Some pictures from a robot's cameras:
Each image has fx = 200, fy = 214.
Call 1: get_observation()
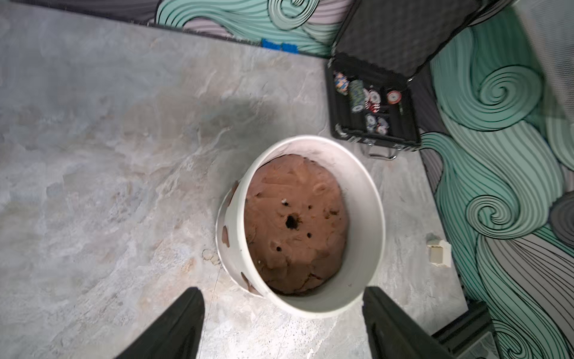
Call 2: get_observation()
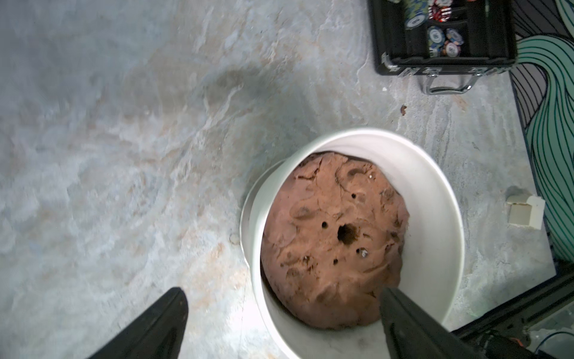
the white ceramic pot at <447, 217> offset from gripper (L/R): right by 16 centimeters
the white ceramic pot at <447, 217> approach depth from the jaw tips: 10 centimeters
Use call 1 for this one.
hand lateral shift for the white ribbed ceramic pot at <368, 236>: right by 12 centimeters
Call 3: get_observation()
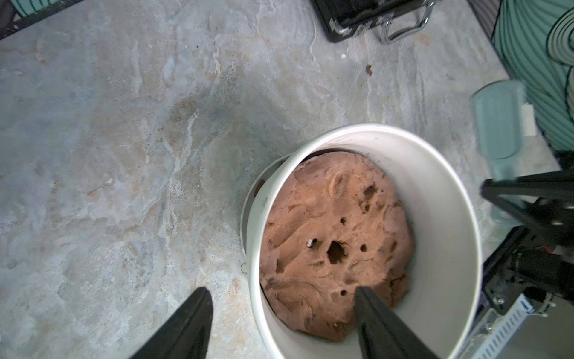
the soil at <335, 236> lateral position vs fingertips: right by 5 centimeters
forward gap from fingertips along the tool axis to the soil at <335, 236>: 10 centimeters
